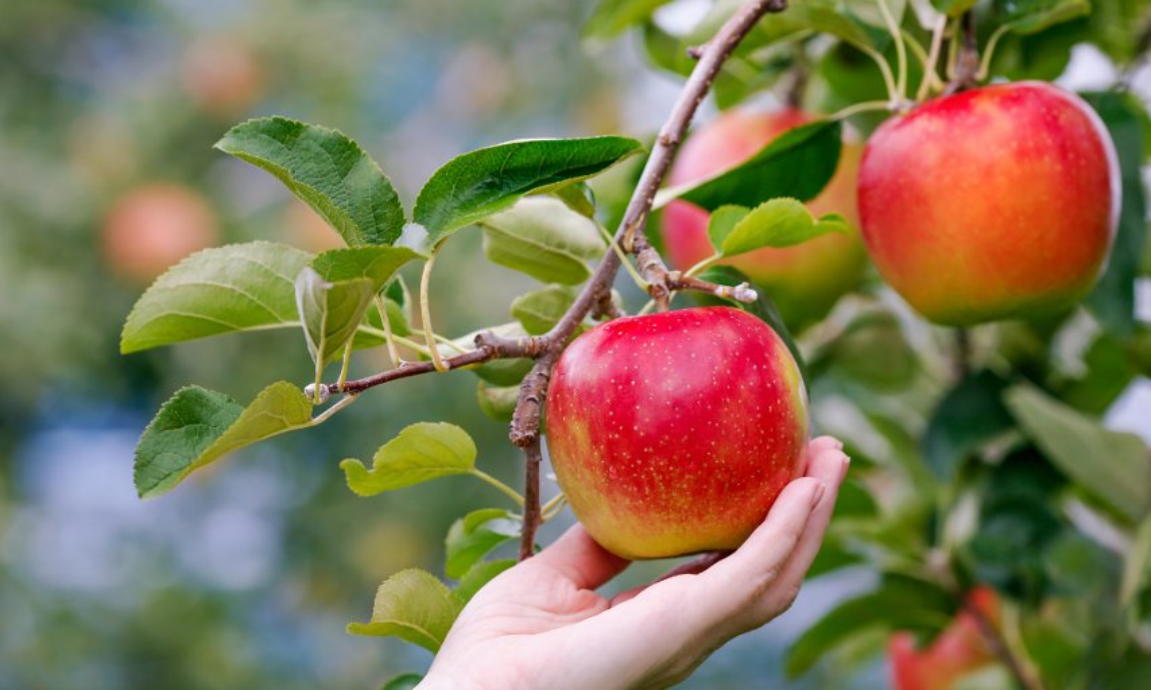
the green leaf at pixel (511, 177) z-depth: 505 millimeters
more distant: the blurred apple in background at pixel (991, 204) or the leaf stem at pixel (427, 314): The blurred apple in background
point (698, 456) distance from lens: 515 millimeters
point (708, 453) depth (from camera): 514 millimeters
